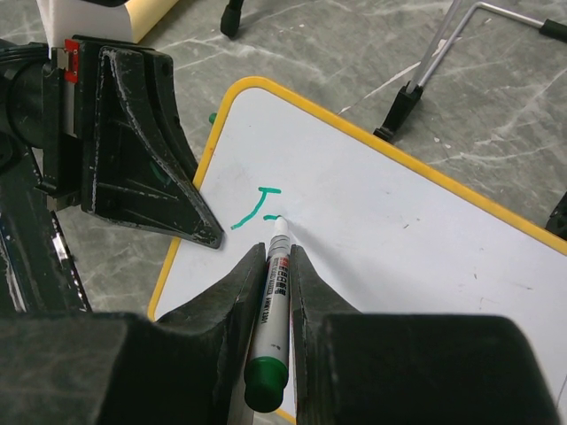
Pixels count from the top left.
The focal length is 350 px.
distance from camera to the green end cap @ (x=266, y=385) (m)? -> Around 0.078 metres
distance from camera to point (x=544, y=81) (m)? -> Around 0.289 metres
distance from camera to point (x=20, y=239) (m)? -> Around 0.368 metres
